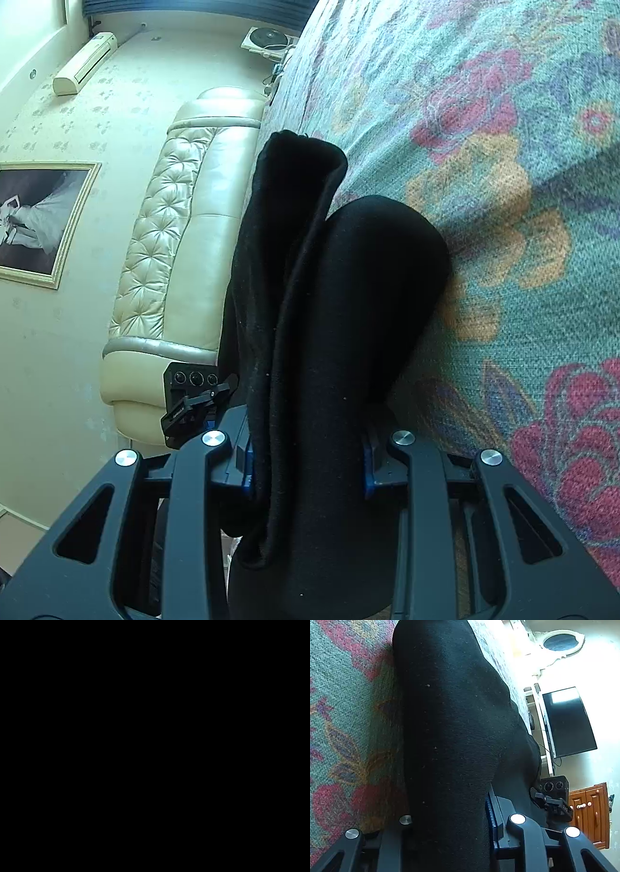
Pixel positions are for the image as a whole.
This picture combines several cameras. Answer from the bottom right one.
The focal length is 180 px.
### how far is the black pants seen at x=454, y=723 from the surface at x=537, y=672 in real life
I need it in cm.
262.3 cm

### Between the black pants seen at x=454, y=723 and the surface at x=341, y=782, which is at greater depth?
the black pants seen at x=454, y=723

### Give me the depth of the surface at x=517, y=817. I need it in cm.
8.3 cm

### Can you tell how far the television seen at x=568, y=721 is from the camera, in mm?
1785 mm

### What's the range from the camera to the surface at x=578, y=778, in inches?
67.5 in

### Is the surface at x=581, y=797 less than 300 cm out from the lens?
yep

